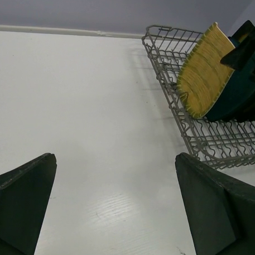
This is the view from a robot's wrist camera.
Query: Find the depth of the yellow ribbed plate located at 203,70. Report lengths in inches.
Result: About 21.1 inches.
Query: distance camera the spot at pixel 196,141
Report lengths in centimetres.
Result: About 54.7 centimetres.
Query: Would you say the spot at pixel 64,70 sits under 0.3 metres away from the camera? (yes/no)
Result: No.
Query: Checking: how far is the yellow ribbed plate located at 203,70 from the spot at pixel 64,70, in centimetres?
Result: About 34.9 centimetres.
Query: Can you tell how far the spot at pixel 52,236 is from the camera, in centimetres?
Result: About 35.4 centimetres.
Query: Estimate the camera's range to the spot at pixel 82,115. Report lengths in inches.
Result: About 19.8 inches.
